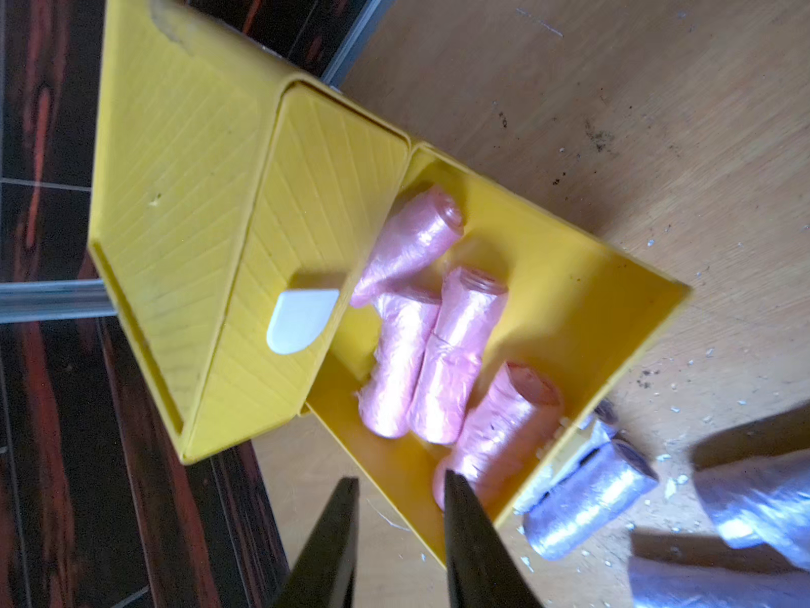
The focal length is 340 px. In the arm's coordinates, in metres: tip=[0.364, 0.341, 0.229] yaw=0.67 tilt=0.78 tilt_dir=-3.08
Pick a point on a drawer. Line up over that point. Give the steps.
Drawer: at (195, 210)
Spot straight below the gripper: (531, 392)
Error right in the image ≈ -0.117 m
Error up in the image ≈ 0.088 m
Image right, in the arm's axes = (cos(yaw), sin(yaw)) = (cos(0.67), sin(0.67)) = (0.784, 0.621)
Image up, in the arm's axes = (-sin(yaw), cos(yaw)) = (-0.621, 0.784)
Move = error right × image right + error up × image up = -0.117 × (0.784, 0.621) + 0.088 × (-0.621, 0.784) = (-0.146, -0.004) m
New position = tip + move = (0.364, 0.341) + (-0.146, -0.004) = (0.218, 0.337) m
Distance to move = √((-0.146)² + (-0.004)²) = 0.146 m
Lined up already (within 0.02 m)? 0.146 ≥ 0.02, so no
